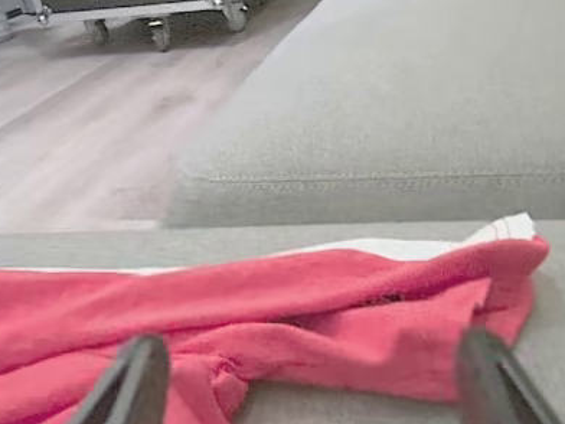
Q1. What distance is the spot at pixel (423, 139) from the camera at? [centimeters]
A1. About 58.1 cm.

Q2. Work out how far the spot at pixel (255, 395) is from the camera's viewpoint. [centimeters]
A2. About 25.0 cm.

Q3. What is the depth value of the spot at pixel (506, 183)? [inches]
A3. About 21.3 in.

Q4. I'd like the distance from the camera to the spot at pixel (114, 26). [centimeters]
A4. About 326.2 cm.

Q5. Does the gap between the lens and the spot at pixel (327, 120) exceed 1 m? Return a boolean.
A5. False

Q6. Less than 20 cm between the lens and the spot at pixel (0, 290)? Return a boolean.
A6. False

